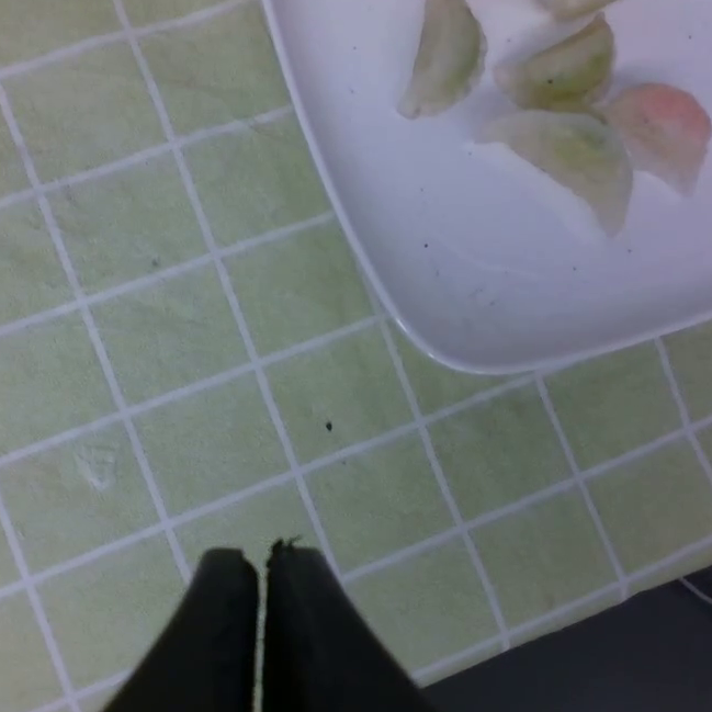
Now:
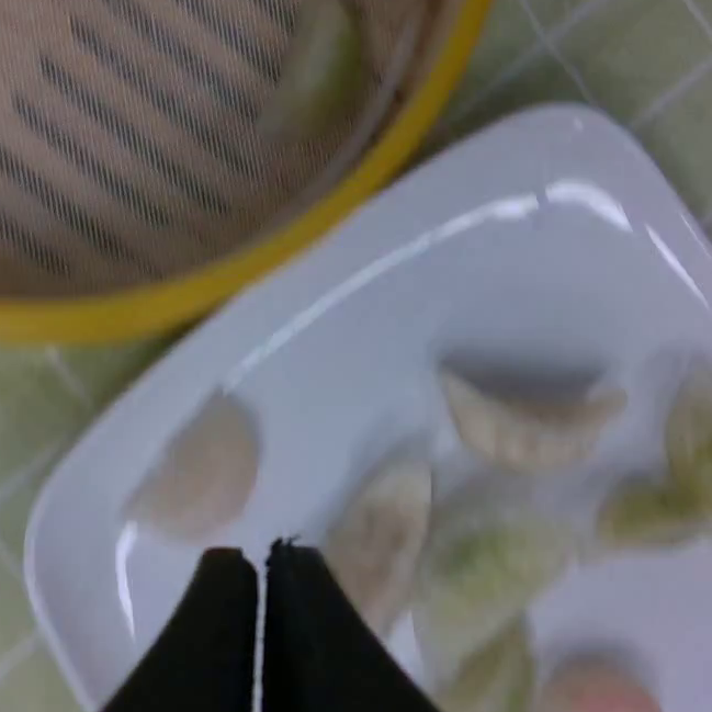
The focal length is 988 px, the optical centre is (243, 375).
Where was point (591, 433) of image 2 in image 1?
out of view
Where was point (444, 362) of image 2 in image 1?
out of view
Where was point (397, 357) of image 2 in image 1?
out of view
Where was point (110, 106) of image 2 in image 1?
out of view
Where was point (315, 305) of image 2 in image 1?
out of view
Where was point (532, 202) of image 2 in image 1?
out of view
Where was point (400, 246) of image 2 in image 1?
out of view
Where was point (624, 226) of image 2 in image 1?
out of view
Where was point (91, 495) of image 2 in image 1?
out of view
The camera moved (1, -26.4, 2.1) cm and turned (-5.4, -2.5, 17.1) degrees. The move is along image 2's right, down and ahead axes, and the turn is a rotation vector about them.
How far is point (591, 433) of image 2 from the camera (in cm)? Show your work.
Same point in image 1: out of view, so can't triangulate
Estimated depth ≈ 30.7 cm
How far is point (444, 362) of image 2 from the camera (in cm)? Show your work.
Same point in image 1: out of view, so can't triangulate
Estimated depth ≈ 31.8 cm
